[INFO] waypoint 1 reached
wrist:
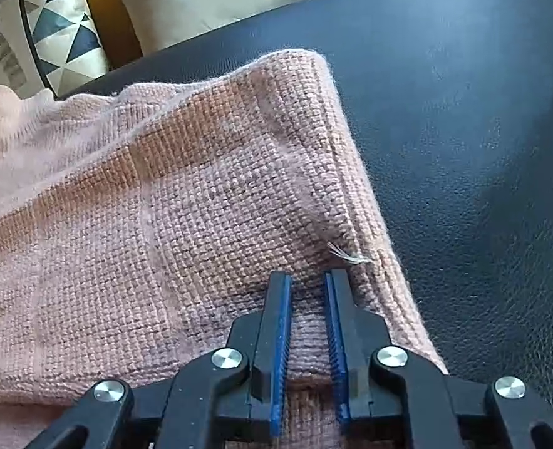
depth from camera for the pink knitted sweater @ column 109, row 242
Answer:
About 14.9cm.
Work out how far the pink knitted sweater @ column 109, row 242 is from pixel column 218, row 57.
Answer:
About 17.1cm.
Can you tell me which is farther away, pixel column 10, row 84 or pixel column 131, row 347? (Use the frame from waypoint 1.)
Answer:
Pixel column 10, row 84.
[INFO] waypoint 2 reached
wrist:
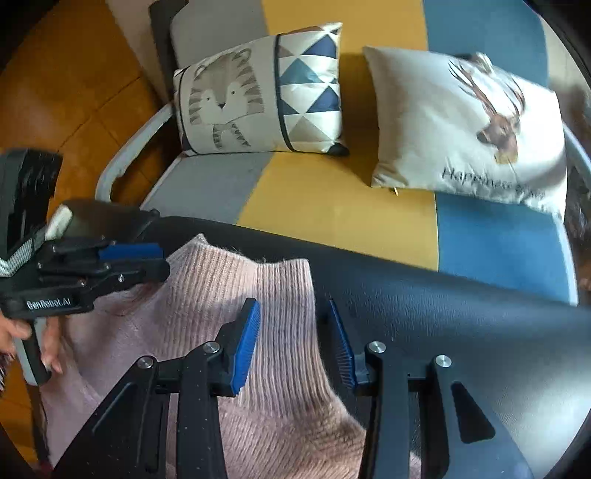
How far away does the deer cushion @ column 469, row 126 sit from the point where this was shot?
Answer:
About 25.8cm.
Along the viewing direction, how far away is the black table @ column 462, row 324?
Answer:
About 10.9cm.
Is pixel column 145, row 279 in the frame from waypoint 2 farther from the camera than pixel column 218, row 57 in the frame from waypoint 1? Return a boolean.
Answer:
False
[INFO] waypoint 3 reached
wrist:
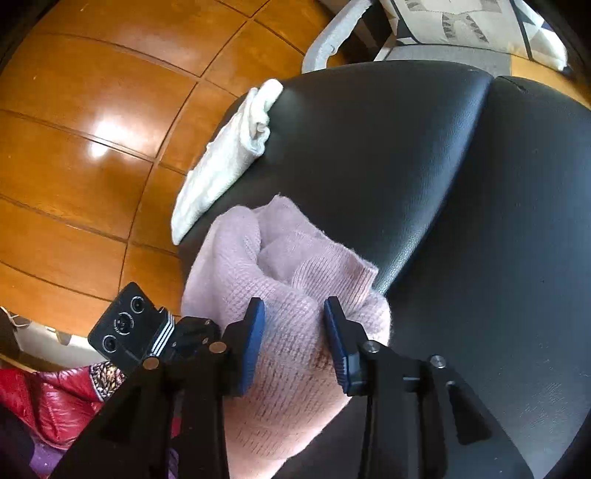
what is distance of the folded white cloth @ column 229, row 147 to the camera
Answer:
About 33.9cm.
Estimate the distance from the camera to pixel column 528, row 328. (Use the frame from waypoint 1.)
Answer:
About 10.4cm.
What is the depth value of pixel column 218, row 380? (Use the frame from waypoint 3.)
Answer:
About 6.4cm.
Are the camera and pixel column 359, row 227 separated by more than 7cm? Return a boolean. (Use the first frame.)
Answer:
True
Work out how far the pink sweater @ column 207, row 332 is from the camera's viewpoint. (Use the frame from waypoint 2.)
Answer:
About 11.9cm.
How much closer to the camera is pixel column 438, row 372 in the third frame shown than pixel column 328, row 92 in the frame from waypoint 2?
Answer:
33.5cm.
